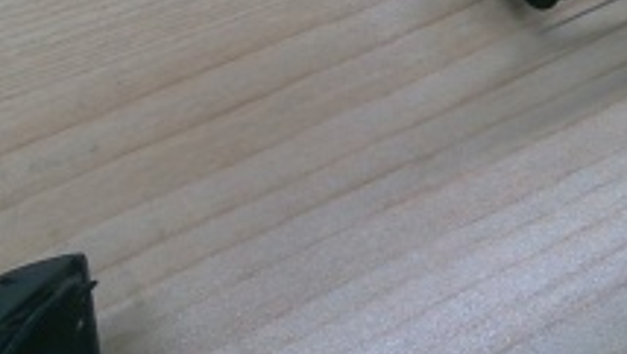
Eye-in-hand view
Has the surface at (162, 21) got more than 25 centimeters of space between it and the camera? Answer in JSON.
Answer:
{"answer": false}
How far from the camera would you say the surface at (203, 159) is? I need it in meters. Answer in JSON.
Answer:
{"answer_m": 0.119}
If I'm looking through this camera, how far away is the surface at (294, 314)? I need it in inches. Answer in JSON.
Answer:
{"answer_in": 4.0}
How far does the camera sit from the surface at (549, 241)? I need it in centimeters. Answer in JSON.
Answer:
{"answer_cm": 10.7}
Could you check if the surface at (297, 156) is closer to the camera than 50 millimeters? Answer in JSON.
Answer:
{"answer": false}
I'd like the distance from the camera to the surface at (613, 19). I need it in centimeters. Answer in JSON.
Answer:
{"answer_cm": 13.3}
